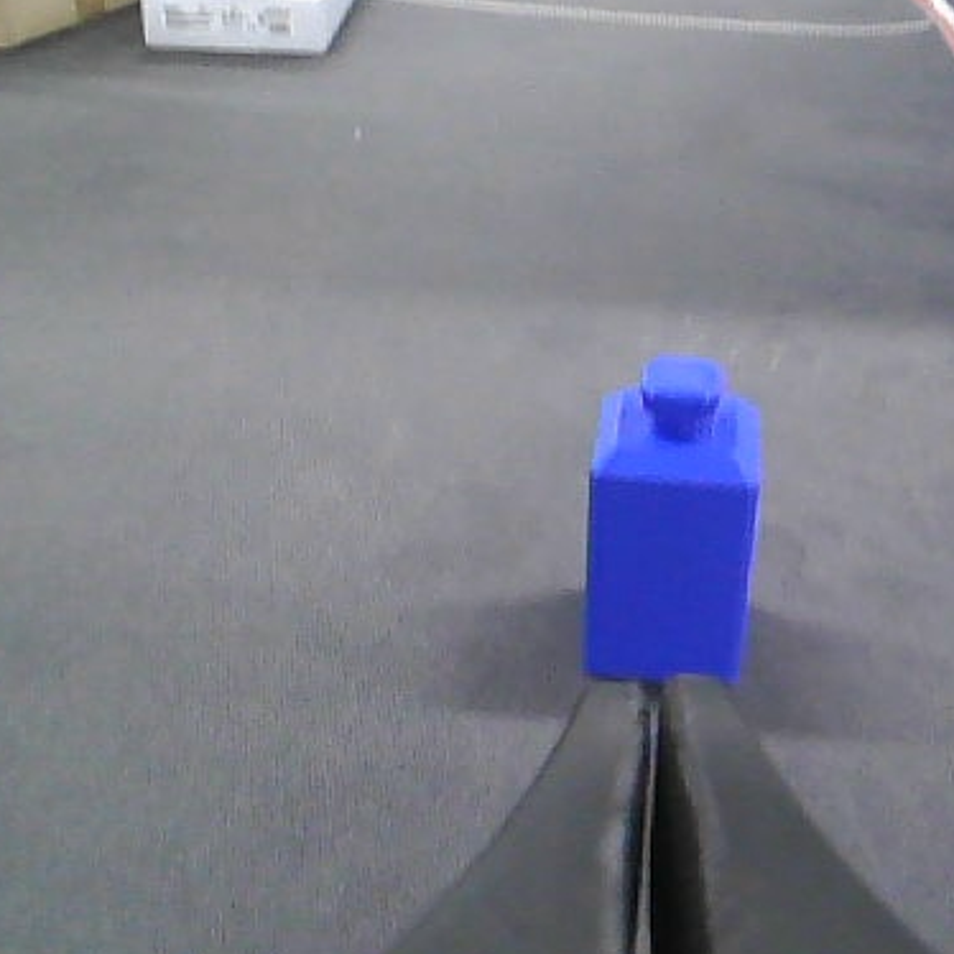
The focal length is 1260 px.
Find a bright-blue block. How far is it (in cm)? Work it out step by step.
Pixel: (677, 442)
Edge pixels: (591, 516), (757, 522)
Apparent span = √((757 - 591)² + (522 - 516)²) = 166 px
True span ≈ 4.5 cm
Distance = focal length · true span / apparent span = 1260 · 4.5 / 166 = 34.2 cm
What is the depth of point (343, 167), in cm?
79.7
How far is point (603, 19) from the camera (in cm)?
125.6
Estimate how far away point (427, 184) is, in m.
0.777
